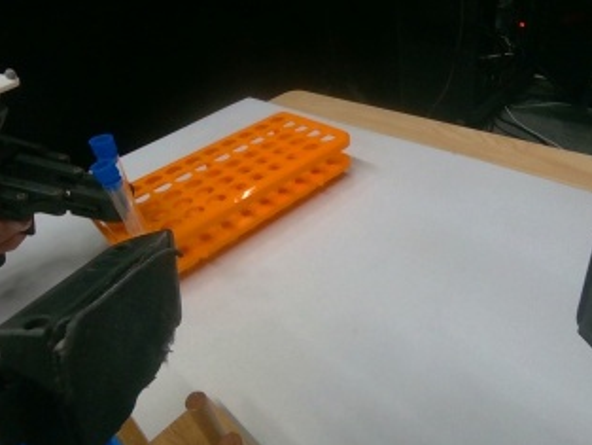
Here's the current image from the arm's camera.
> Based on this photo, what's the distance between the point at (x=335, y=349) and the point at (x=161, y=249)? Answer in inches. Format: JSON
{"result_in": 8.5}
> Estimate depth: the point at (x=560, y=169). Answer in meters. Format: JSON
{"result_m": 0.412}
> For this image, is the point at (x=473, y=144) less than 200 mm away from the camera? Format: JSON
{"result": false}
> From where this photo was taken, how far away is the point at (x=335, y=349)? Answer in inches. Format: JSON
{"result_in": 10.9}
